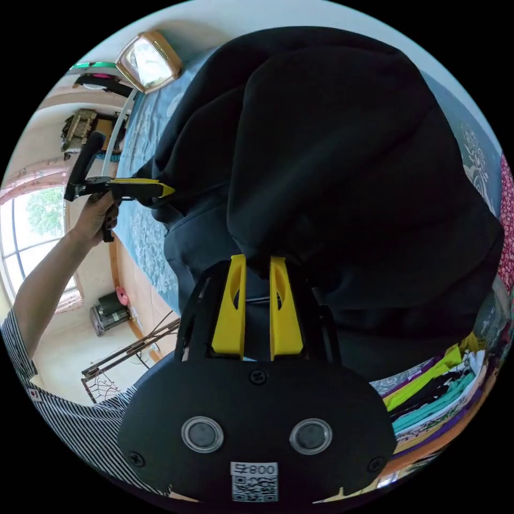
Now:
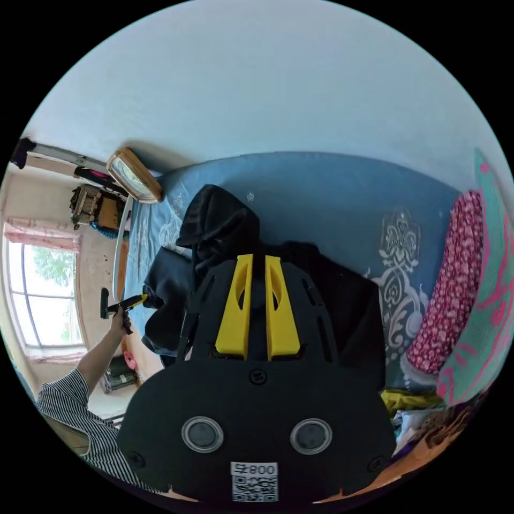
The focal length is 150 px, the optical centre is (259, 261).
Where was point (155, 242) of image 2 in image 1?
[161, 118]
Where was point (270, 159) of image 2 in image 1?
out of view
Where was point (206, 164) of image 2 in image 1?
out of view
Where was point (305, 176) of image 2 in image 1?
out of view
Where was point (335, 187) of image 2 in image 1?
out of view
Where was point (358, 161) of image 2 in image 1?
out of view
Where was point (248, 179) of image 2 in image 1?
out of view
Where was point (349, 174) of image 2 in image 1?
out of view
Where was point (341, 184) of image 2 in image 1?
out of view
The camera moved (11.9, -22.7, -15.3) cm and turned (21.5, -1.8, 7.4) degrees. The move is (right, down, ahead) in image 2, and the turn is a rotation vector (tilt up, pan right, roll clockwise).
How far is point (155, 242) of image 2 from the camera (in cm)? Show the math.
Match in image 1: (161, 118)
Lens distortion: too large to triangulate
Estimated depth ~ 65.3 cm
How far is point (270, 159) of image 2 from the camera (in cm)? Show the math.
Match in image 1: out of view, so can't triangulate
Estimated depth ~ 38.6 cm
